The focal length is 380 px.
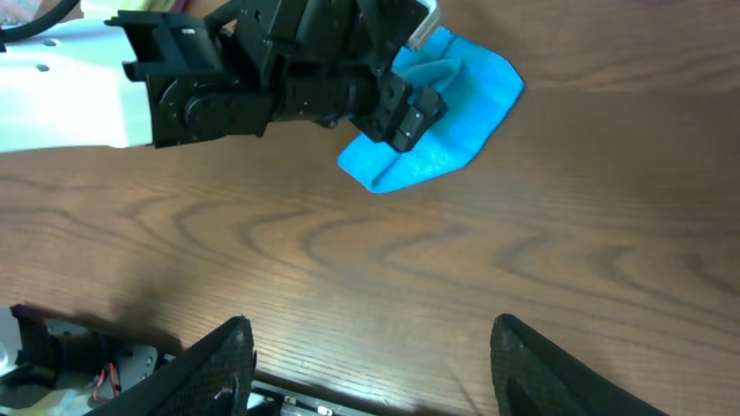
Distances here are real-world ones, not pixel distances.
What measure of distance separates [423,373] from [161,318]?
0.355 meters

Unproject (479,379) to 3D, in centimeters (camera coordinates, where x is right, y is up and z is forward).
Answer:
(11.3, -17.4, 37.5)

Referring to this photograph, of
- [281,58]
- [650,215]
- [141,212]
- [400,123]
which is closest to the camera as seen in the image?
[281,58]

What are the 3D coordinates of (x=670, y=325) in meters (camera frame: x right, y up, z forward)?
(0.281, -0.110, 0.344)

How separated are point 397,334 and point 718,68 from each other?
1.475 feet

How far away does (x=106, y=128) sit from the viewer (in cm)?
21.0

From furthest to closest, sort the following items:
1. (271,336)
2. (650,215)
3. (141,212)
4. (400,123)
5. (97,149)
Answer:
(97,149) → (141,212) → (271,336) → (650,215) → (400,123)

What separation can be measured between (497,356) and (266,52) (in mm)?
221

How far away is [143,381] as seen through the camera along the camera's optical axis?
2.47 inches

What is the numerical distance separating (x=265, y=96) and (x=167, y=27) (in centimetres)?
7.2

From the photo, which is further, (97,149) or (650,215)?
(97,149)

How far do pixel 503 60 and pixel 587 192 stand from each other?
189mm

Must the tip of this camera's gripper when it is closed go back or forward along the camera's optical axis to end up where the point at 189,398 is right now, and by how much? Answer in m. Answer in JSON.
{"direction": "back", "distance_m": 0.031}

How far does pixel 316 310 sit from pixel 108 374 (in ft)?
0.876

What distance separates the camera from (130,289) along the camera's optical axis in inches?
20.92

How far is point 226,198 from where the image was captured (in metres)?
0.531

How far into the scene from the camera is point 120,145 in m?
0.219

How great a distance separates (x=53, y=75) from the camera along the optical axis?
0.604 ft

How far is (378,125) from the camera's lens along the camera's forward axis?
1.138 feet

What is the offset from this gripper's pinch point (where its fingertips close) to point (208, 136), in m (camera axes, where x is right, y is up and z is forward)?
(-0.103, 0.080, 0.150)

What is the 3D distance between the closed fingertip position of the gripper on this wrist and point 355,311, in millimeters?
348

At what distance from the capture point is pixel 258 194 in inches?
20.37

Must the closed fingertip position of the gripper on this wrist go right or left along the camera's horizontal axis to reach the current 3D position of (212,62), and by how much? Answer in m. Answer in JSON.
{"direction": "left", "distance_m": 0.095}

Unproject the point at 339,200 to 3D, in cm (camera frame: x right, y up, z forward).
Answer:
(-3.5, 0.8, 48.0)

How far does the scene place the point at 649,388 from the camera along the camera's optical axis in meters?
0.335

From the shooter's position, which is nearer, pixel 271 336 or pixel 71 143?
pixel 71 143
